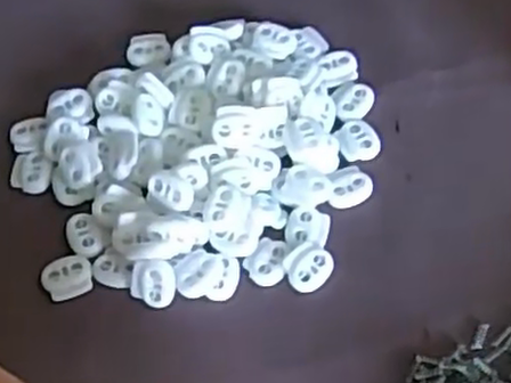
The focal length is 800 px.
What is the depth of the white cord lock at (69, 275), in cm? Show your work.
Edges: (40, 278), (92, 278)
True size ≈ 2.3 cm
Apparent size = 92 - 40 = 52 px
Depth = focal length · true size / apparent size = 800 · 2.3 / 52 = 35.4 cm
